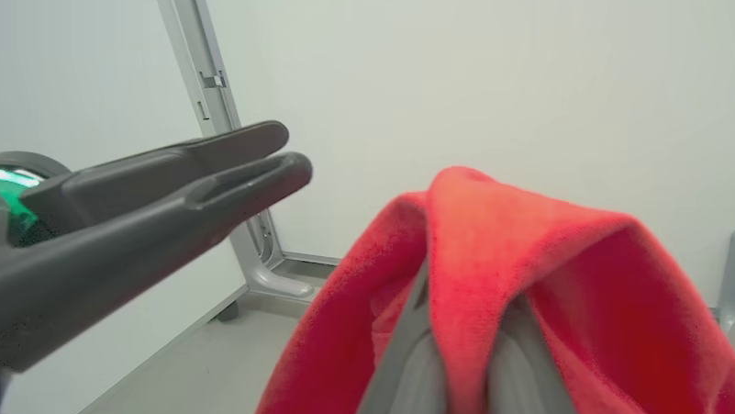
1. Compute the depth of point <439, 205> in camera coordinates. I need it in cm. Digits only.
9.5
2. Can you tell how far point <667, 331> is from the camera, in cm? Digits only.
9.3
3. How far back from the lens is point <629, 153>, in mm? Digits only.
636
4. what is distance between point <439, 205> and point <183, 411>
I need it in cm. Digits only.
90.2
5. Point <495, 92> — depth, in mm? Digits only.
710
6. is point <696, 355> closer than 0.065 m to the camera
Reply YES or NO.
NO
